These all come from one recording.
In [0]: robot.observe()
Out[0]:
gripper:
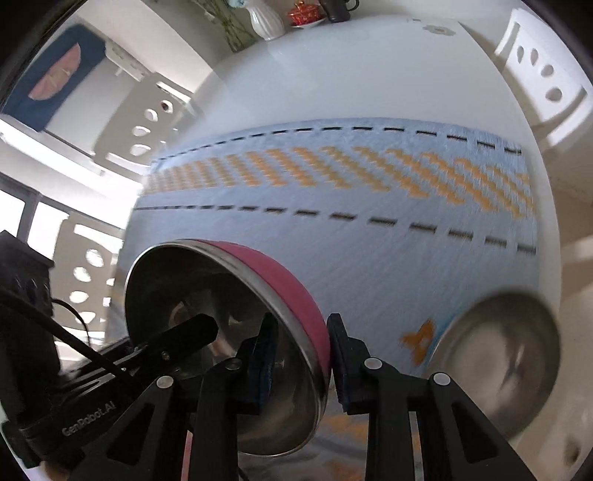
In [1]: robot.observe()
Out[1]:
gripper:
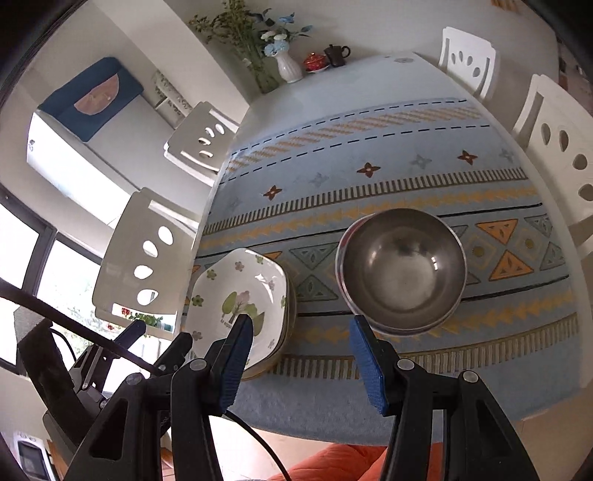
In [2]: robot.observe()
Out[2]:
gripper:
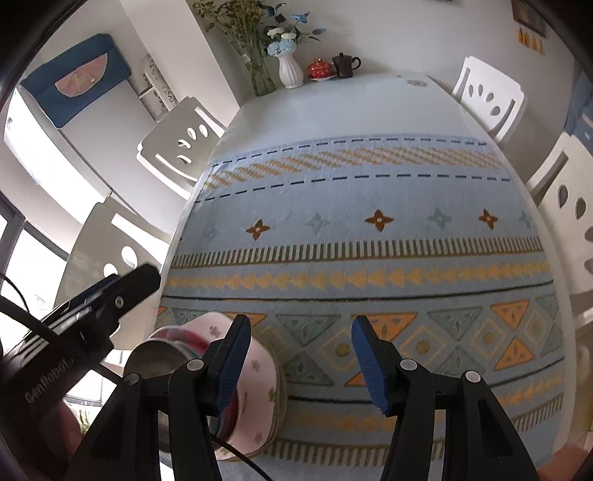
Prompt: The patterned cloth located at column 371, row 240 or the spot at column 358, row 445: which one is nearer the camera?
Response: the spot at column 358, row 445

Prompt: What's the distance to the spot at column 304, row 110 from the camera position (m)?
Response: approx. 0.573 m

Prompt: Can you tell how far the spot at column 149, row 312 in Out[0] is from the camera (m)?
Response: approx. 0.116 m

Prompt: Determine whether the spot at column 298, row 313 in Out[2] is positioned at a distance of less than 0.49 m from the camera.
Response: yep

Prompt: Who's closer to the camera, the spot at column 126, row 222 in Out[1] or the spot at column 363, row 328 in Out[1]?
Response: the spot at column 363, row 328 in Out[1]

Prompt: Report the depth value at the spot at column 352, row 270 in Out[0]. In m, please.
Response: approx. 0.207 m

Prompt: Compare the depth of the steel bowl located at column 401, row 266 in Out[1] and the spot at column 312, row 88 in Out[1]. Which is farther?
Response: the spot at column 312, row 88 in Out[1]

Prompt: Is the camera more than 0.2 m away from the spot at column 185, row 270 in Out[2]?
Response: yep

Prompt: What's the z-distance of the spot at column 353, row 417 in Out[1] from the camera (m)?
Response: approx. 0.227 m

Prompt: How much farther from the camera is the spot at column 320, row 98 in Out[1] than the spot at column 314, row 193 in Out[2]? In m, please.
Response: 0.201 m

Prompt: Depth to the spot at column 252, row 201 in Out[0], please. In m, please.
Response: approx. 0.273 m

